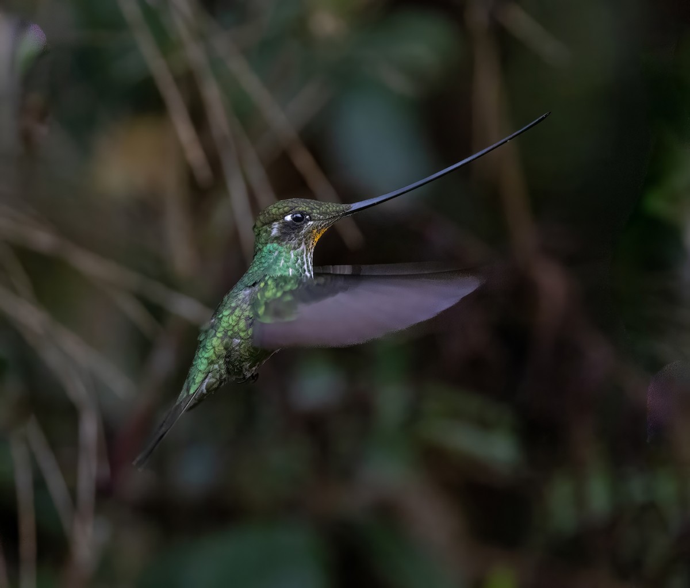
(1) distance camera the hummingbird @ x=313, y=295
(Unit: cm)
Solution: The hummingbird @ x=313, y=295 sits about 45.3 cm away.
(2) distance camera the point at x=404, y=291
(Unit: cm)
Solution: The point at x=404, y=291 sits about 41.3 cm away.
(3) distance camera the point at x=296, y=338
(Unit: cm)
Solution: The point at x=296, y=338 sits about 42.0 cm away.
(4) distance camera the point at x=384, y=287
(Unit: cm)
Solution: The point at x=384, y=287 sits about 41.8 cm away.
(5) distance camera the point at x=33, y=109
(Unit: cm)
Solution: The point at x=33, y=109 sits about 67.7 cm away.
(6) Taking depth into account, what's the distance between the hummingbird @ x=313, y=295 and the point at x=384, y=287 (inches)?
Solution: ~1.7 in
